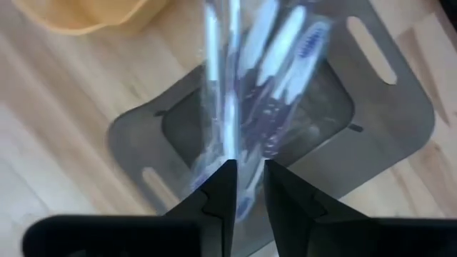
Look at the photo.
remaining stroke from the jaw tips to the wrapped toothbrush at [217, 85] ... 7 cm
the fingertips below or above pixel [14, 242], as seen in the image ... above
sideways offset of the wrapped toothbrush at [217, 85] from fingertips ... left 2 cm
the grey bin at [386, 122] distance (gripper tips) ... 18 cm
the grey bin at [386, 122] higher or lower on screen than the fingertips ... higher
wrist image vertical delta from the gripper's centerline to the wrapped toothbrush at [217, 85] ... up 3 cm
